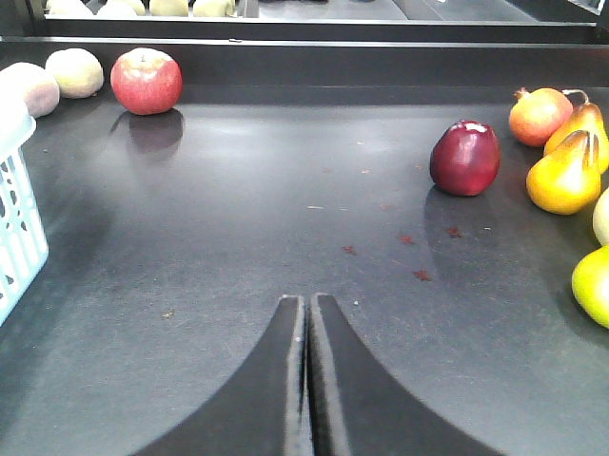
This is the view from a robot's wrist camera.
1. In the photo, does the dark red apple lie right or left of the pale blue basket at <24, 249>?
Right
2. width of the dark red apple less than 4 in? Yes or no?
Yes
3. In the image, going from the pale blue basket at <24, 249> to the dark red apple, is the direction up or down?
Up
